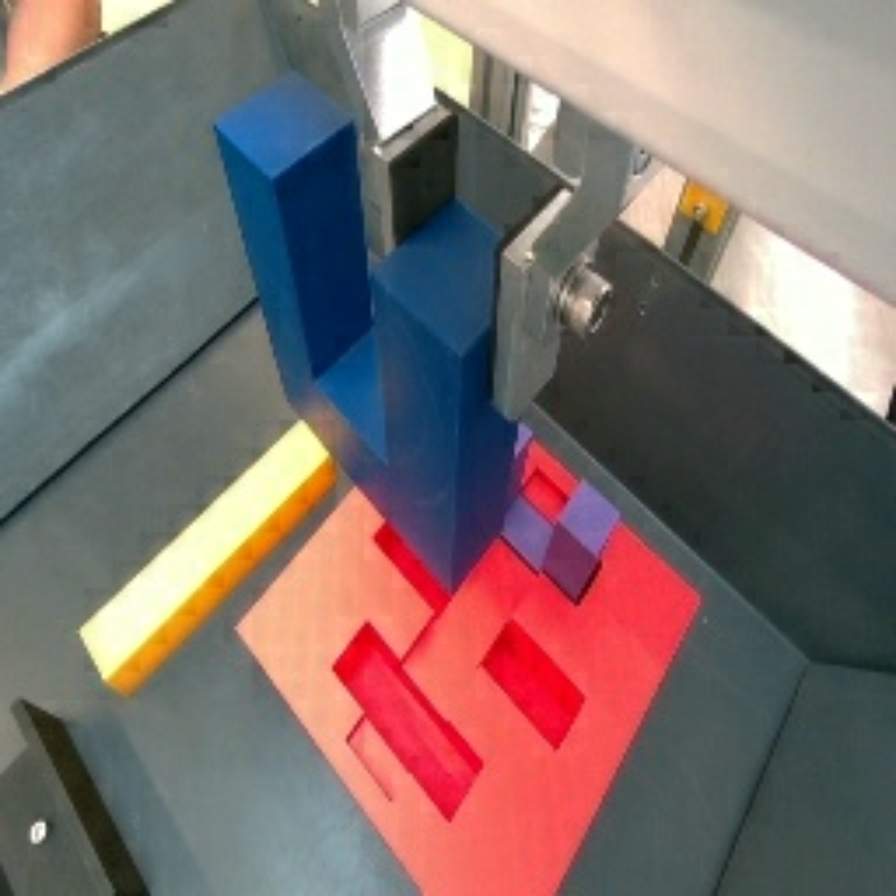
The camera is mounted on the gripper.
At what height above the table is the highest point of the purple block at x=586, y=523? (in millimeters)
~110mm
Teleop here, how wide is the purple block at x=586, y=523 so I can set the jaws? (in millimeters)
~31mm
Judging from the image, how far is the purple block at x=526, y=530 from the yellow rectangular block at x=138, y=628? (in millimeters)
~285mm
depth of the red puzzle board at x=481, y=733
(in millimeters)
~344mm
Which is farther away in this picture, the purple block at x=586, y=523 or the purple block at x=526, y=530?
the purple block at x=526, y=530
